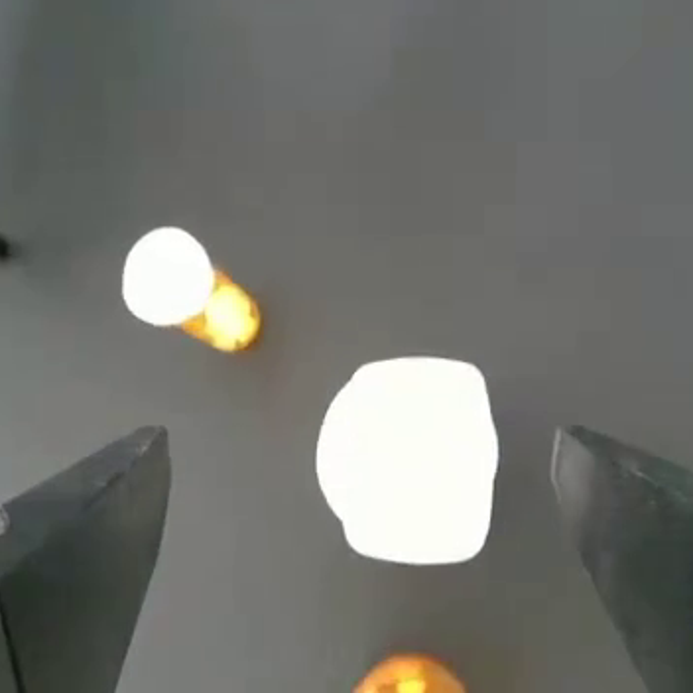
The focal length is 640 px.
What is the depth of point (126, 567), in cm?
8.7
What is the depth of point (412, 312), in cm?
23.8
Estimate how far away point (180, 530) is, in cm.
24.3
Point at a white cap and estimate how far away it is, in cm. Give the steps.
Pixel: (166, 286)
Edges: (168, 227), (168, 325)
Apparent size = 325 − 227 = 98 px
Physical size ≈ 3.1 cm
Distance = focal length × physical size / apparent size = 640 × 3.1 / 98 = 20.2 cm
